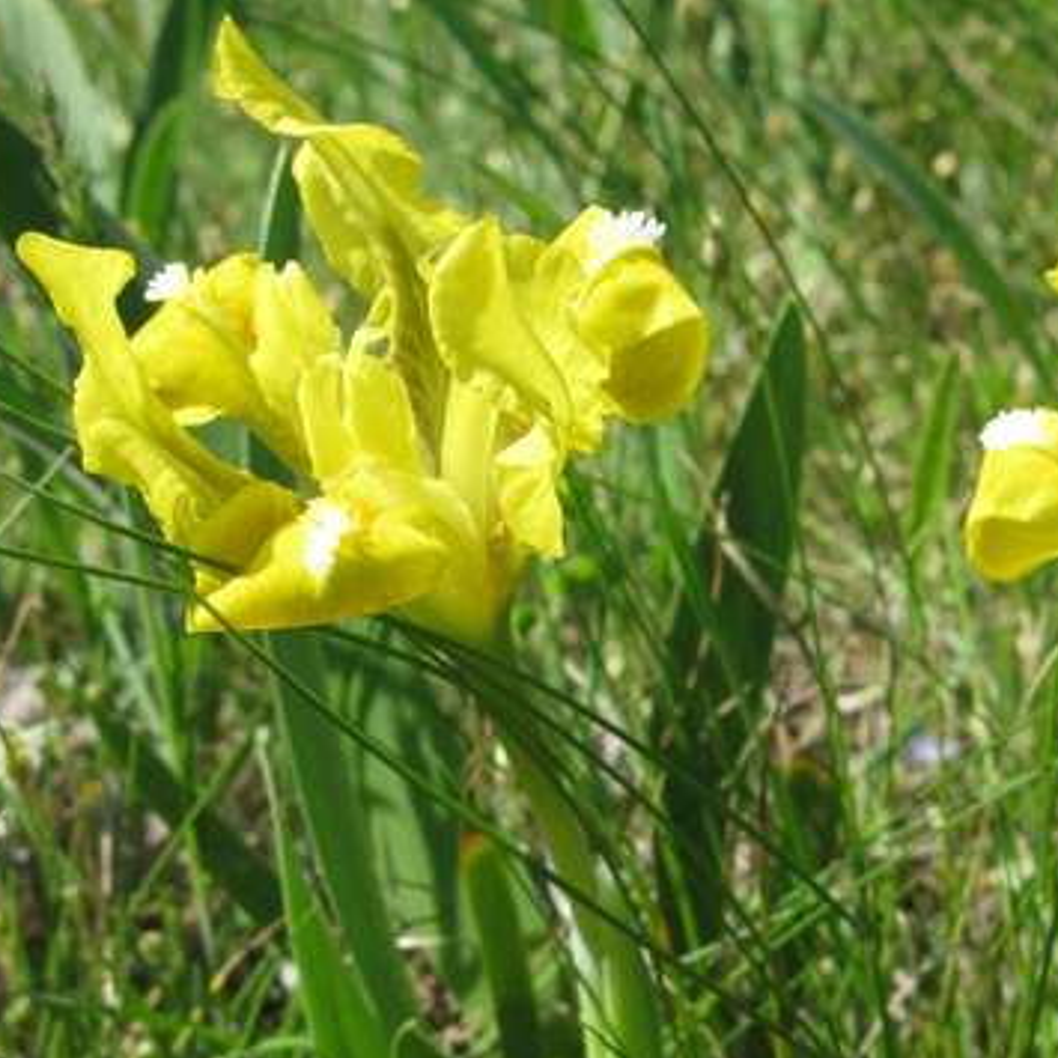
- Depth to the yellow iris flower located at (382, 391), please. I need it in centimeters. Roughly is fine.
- 25 centimeters, roughly.
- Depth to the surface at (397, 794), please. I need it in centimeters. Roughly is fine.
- 33 centimeters, roughly.
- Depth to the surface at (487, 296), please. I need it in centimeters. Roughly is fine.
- 24 centimeters, roughly.
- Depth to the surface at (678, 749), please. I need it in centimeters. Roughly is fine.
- 32 centimeters, roughly.
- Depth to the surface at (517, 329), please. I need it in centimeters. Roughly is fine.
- 24 centimeters, roughly.
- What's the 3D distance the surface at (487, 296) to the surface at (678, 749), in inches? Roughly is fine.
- Roughly 4 inches.
